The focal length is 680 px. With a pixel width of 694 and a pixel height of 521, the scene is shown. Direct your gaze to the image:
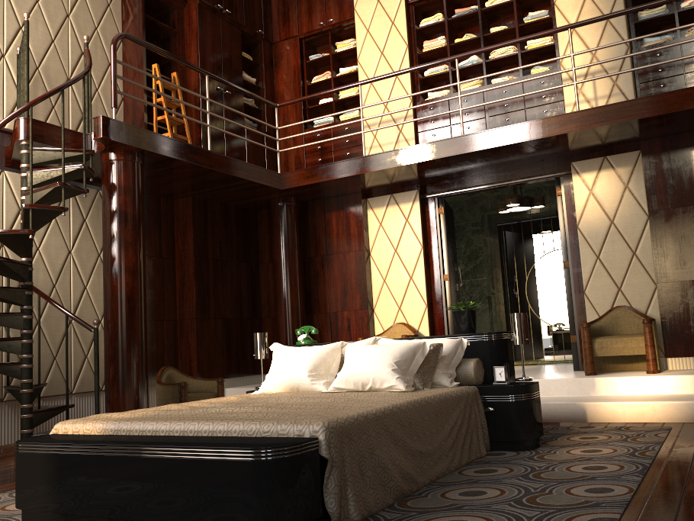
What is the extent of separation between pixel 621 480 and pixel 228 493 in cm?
165

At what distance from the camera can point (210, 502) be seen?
226cm

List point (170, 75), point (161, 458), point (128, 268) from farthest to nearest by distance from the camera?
point (170, 75) > point (128, 268) > point (161, 458)

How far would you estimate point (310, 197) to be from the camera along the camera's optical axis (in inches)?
281

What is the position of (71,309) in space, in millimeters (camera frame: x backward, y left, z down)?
(-5691, 2301, 408)

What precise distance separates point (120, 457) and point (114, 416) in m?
0.65

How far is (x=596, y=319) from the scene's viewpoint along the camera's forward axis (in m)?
5.69

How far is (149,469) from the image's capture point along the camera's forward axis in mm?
2412

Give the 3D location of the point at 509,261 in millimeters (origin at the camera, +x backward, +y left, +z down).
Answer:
(-8216, -1987, 9)

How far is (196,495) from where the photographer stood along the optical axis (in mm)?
2296

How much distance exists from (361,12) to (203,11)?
1.66m

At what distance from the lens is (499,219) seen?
8.32 m

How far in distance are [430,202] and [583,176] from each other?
1540 millimetres

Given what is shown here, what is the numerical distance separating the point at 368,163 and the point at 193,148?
1.59 m

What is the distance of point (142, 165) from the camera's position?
17.4ft

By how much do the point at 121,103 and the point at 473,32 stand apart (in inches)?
142

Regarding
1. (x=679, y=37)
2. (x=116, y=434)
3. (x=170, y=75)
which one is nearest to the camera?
(x=116, y=434)

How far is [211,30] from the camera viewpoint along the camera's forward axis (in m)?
7.02

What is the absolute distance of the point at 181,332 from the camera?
669 cm

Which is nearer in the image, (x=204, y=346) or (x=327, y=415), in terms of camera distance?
(x=327, y=415)

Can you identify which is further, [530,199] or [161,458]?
[530,199]

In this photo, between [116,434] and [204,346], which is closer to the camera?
[116,434]

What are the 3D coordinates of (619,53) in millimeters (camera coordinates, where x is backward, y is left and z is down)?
(-5919, -2404, -1829)
